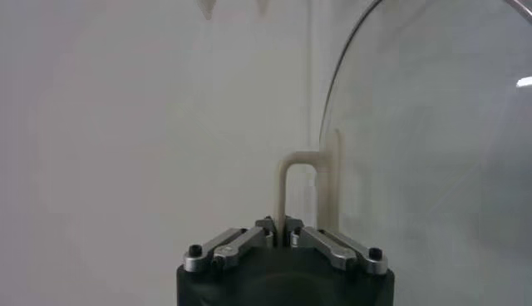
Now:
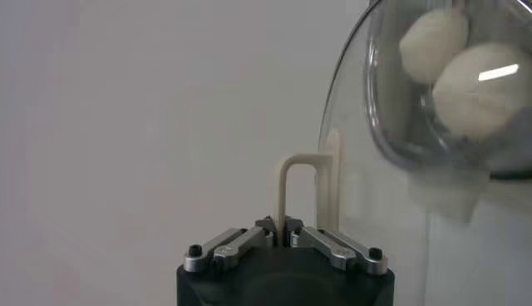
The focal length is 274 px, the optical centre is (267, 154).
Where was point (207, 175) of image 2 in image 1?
[97, 80]
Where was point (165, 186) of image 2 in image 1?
[56, 96]
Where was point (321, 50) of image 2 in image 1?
out of view
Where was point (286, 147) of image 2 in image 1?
[171, 47]
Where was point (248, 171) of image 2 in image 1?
[136, 74]
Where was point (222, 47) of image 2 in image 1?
out of view
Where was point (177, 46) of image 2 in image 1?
out of view
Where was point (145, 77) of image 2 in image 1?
out of view
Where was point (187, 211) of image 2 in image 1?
[81, 118]
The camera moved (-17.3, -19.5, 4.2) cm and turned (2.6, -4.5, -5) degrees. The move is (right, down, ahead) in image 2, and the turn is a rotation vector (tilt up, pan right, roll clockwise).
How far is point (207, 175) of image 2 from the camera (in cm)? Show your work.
In image 1: (97, 80)
Lens distortion: small
Without the rotation = (97, 80) rotated by (-2.6, 4.5, 5) degrees = (133, 83)
Parallax in y = 83 - 175 = -92 px
Pixels from centre = 83 - 154 = -71 px
Depth = (focal length * move down - pixels from centre * move ahead) / parallax = (274 * (-19.5) - (-71) * 4.2) / (-92) = (-5343 - (-298.2)) / (-92) = -5044.8 / (-92) = 54.8 cm
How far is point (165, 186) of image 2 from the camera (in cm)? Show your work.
In image 1: (56, 96)
Lens distortion: small
Without the rotation = (56, 96) rotated by (-2.6, 4.5, 5) degrees = (95, 96)
Parallax in y = 96 - 186 = -90 px
Pixels from centre = 96 - 154 = -58 px
Depth = (focal length * move down - pixels from centre * move ahead) / parallax = (274 * (-19.5) - (-58) * 4.2) / (-90) = (-5343 - (-243.6)) / (-90) = -5099.4 / (-90) = 56.7 cm
